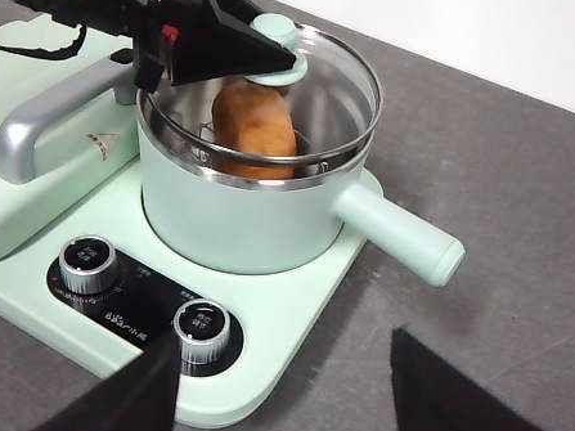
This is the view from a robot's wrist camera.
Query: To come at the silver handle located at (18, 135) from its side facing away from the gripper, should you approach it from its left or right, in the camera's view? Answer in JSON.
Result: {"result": "left"}
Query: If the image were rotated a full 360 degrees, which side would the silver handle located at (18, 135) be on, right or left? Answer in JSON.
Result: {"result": "left"}
